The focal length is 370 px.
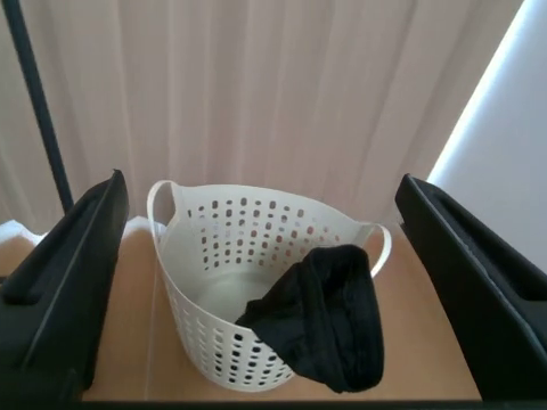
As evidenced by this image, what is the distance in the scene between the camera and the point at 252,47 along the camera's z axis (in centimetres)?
82.4

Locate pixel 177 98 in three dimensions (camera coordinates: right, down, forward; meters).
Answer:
(-0.232, -0.257, 0.867)

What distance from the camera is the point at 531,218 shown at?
0.872 metres

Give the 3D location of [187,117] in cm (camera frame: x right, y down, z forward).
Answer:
(-21.8, -22.1, 91.7)

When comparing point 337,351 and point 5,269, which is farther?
point 5,269

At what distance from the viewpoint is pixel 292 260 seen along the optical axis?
97.6 cm

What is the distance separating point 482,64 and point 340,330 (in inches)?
31.47

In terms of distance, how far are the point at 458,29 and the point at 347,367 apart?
0.810 metres

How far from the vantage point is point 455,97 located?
3.387 feet

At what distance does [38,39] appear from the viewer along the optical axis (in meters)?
0.695

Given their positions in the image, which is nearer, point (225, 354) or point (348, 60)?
point (225, 354)

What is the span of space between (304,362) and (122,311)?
0.571 meters

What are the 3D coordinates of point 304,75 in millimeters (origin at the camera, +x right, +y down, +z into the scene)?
(75, -314, 904)

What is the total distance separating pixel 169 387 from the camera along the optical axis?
799 mm

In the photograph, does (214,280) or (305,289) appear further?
(214,280)

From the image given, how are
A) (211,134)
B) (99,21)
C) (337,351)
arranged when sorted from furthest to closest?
(211,134), (99,21), (337,351)

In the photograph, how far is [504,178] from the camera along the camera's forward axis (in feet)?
3.097

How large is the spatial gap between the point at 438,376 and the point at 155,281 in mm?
766

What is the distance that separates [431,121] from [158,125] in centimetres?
75.4

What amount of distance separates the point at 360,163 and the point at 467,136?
11.42 inches

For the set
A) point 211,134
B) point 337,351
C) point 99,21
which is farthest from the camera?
point 211,134

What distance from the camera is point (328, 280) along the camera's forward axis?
2.099 feet

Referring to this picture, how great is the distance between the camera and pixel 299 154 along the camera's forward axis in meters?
1.069
